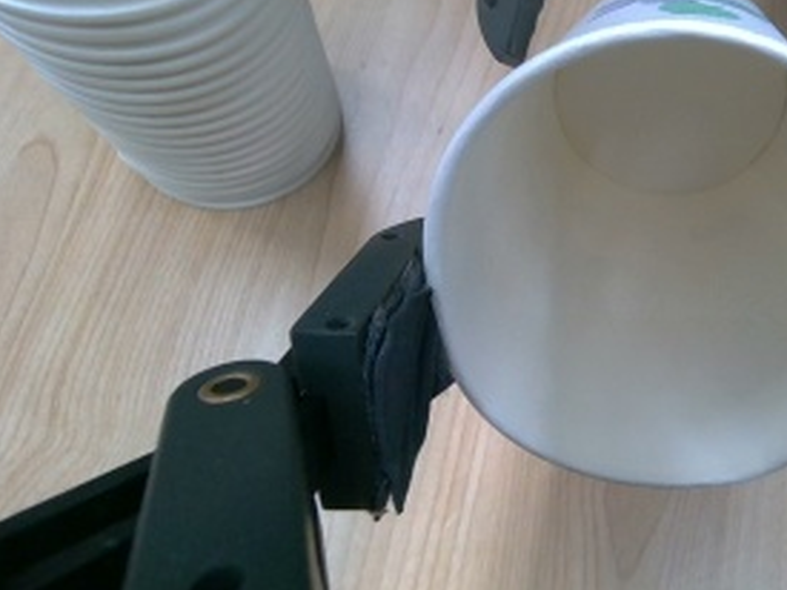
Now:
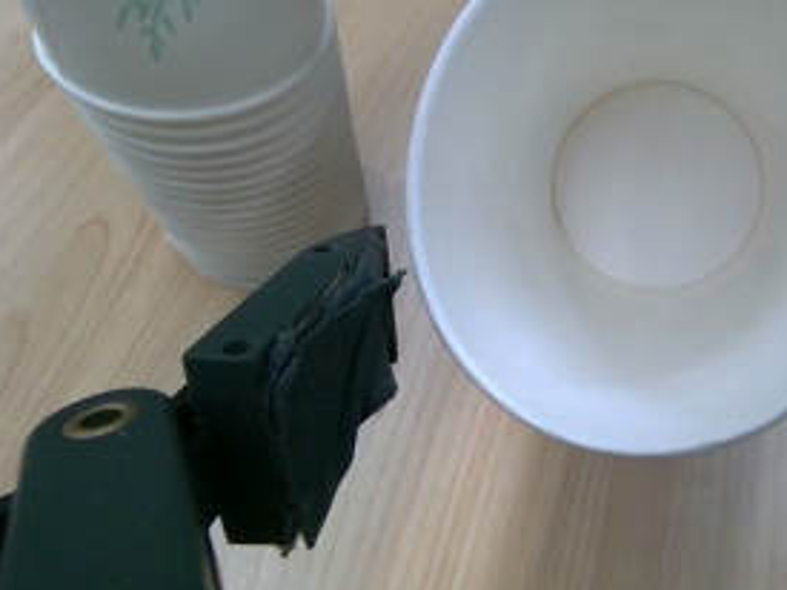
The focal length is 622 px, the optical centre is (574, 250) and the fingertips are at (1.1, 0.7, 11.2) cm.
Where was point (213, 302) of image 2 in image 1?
[183, 225]
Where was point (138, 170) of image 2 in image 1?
[68, 81]
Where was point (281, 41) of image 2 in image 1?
out of view
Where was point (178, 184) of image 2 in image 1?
[119, 96]
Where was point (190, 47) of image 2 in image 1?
out of view
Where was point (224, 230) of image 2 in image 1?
[182, 146]
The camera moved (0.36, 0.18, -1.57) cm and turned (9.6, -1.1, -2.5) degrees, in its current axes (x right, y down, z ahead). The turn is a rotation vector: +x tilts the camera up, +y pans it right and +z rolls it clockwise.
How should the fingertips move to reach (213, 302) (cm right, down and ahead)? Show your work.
In image 1: (183, 225)
Lens distortion: small
With the camera's turn undone = (183, 225) rotated by (-9.6, 1.1, 2.5) degrees = (197, 313)
Parallax in x = 197 − 213 = -16 px
Pixels from centre = 197 − 574 = -377 px
Depth = (focal length × move right − pixels from centre × move ahead) ÷ parallax = (622 × 0.36 − (-377) × (-1.57)) ÷ (-16) = (223.92 − 591.89) ÷ (-16) = -367.97 ÷ (-16) = 23.0 cm
Right of the camera ≈ -13.5 cm
Down from the camera ≈ 1.9 cm
From the fingertips = (right, down, depth) − fingertips = (-13.5, 1.9, 23.0) − (1.1, 0.7, 11.2) = (-14.6, 1.2, 11.8) cm
Would closing now pinch that exact spot? no
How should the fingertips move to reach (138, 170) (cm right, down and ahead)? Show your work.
In image 1: (68, 81)
Lens distortion: small
With the camera's turn undone = (68, 81) rotated by (-9.6, 1.1, 2.5) degrees = (109, 170)
Parallax in x = 109 − 138 = -29 px
Pixels from centre = 109 − 574 = -465 px
Depth = (focal length × move right − pixels from centre × move ahead) ÷ parallax = (622 × 0.36 − (-465) × (-1.57)) ÷ (-29) = (223.92 − 730.05) ÷ (-29) = -506.13 ÷ (-29) = 17.5 cm
Right of the camera = (x − centre x) × depth ÷ focal length = (138 − 574) × 17.5 ÷ 622 = -12.3 cm
Down from the camera = (y − centre y) × depth ÷ focal length = (170 − 250) × 17.5 ÷ 622 = -2.3 cm
From the fingertips = (right, down, depth) − fingertips = (-12.3, -2.3, 17.5) − (1.1, 0.7, 11.2) = (-13.4, -3.0, 6.3) cm
Would closing now pinch that exact spot? no
